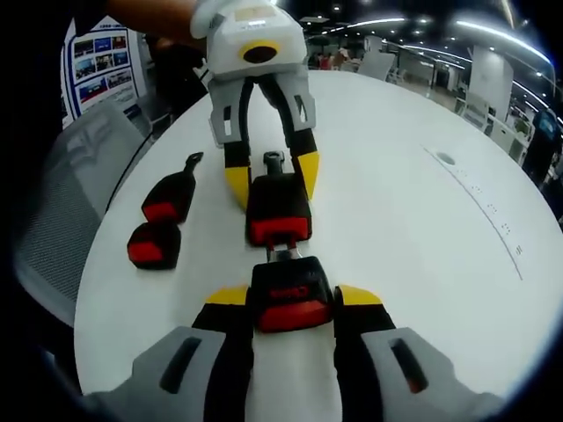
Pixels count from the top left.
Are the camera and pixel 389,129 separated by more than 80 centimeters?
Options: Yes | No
No
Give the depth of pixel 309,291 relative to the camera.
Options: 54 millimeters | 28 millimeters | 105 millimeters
105 millimeters
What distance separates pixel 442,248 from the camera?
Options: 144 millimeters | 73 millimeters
144 millimeters
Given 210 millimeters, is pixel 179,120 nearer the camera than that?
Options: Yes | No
No
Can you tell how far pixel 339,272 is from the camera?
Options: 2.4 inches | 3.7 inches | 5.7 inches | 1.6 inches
5.7 inches
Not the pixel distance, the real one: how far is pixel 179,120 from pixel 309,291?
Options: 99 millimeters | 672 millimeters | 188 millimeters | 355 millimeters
672 millimeters
